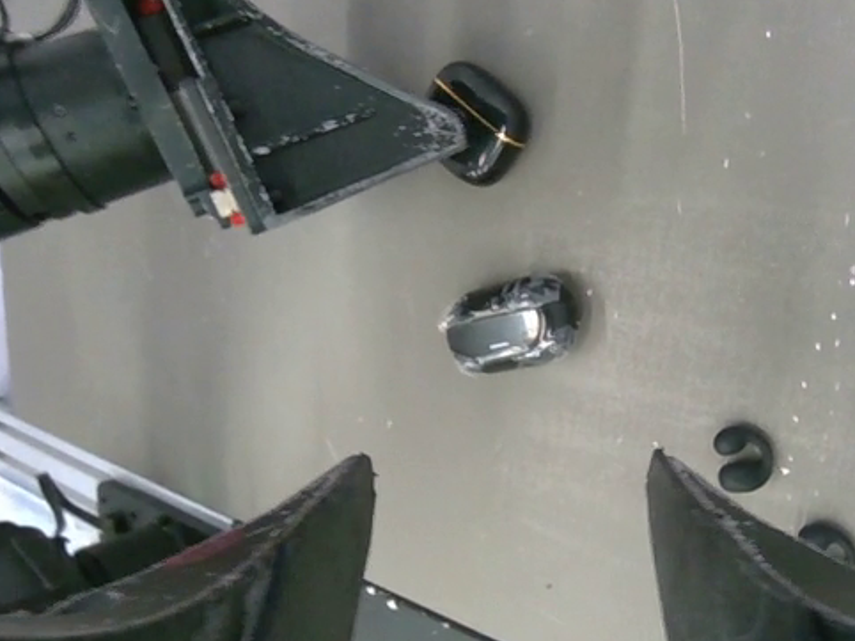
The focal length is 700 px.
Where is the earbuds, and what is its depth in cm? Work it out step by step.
Position in the image: (738, 457)
Endpoints: (740, 422), (750, 491)
Size in the image = sqrt((750 - 740)**2 + (491 - 422)**2) = 70 px
Physical size ~ 2.8 cm
Distance = focal length * physical size / size in the image = 700 * 2.8 / 70 = 28.0 cm
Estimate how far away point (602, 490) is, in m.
0.324
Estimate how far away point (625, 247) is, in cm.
29.9
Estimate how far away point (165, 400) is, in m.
0.491
